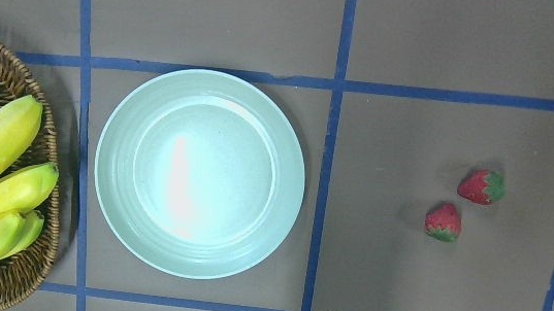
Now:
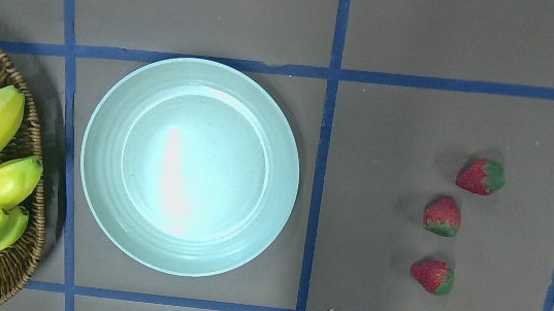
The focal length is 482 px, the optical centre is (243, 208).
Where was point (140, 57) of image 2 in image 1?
[153, 68]
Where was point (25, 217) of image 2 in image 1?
[40, 221]
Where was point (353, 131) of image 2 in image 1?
[357, 140]
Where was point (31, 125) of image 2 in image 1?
[48, 132]
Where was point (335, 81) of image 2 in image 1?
[340, 92]
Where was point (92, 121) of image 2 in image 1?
[106, 129]
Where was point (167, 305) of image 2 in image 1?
[176, 307]
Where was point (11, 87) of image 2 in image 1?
[30, 96]
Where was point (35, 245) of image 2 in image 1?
[49, 248]
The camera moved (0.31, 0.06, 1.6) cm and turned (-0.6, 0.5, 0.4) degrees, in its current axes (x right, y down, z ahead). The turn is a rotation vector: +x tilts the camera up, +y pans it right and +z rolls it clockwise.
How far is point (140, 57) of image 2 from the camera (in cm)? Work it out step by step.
Same point in image 1: (153, 68)
Lens distortion: small
With the camera's turn undone = (153, 68) rotated by (0.6, -0.5, -0.4) degrees = (147, 63)
Parallax in x = 147 - 140 = 7 px, too small to triangulate
Depth by eye: about 43.1 cm
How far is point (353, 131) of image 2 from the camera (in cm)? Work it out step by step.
Same point in image 1: (357, 140)
Lens distortion: small
With the camera's turn undone = (357, 140) rotated by (0.6, -0.5, -0.4) degrees = (352, 134)
Parallax in y = 134 - 131 = 3 px, too small to triangulate
Depth by eye: about 43.7 cm
